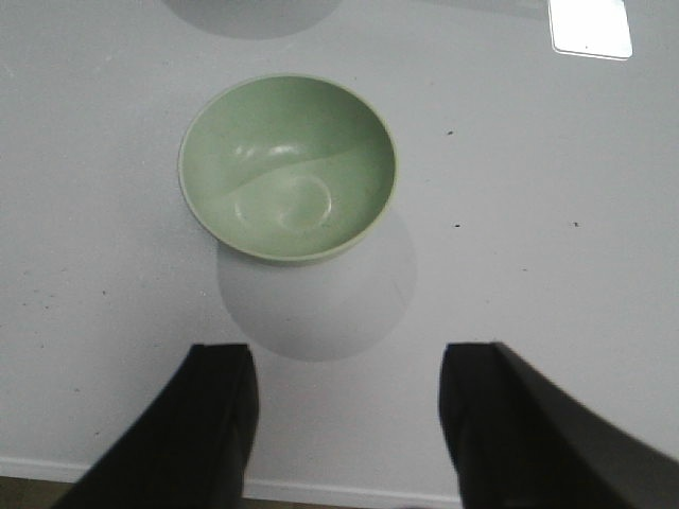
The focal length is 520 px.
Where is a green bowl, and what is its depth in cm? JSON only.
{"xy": [289, 159], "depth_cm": 39.2}
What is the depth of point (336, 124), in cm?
36.7
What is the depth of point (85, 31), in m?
0.427
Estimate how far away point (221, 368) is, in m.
0.099
